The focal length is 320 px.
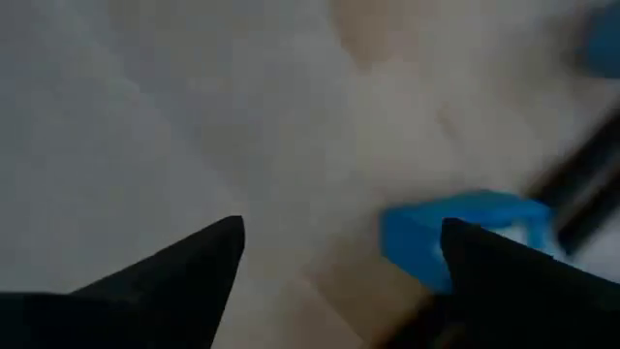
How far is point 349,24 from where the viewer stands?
229mm

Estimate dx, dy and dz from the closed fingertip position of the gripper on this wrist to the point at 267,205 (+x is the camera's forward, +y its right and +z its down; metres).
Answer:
(0.116, -0.041, 0.002)

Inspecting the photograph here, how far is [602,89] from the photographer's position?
0.309m

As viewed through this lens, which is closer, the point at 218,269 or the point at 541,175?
the point at 218,269

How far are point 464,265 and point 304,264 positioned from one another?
0.161 meters

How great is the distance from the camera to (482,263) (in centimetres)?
8.2

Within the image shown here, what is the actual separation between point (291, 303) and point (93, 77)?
0.202 meters

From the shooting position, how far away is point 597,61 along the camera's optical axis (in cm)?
29.1

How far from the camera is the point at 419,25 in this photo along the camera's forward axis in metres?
0.246

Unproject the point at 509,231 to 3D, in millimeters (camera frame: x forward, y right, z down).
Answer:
(217, 139, 39)

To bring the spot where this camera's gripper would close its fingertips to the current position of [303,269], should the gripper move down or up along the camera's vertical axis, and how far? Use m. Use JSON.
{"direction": "down", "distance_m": 0.053}

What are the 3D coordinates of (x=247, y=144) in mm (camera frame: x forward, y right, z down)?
(217, -44, -21)

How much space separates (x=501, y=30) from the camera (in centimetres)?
26.9

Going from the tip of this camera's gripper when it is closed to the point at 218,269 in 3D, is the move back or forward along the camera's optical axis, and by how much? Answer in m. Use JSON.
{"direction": "back", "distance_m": 0.025}

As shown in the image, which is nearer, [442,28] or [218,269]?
[218,269]

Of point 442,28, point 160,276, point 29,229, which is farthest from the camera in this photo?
point 442,28

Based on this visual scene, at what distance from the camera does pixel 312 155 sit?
231 mm

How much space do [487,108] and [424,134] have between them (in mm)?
68

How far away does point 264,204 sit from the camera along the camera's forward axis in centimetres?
22.5

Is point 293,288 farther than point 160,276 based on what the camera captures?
Yes

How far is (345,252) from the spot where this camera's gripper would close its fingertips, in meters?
0.145

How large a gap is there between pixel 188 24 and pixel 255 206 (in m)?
0.127

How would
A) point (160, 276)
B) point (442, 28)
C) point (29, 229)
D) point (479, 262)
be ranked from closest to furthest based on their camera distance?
point (160, 276)
point (479, 262)
point (29, 229)
point (442, 28)

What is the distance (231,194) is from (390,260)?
0.440 ft

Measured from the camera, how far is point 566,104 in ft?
0.976

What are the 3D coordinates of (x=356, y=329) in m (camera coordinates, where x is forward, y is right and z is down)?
(0.257, 0.037, 0.126)

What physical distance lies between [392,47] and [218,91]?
0.445 feet
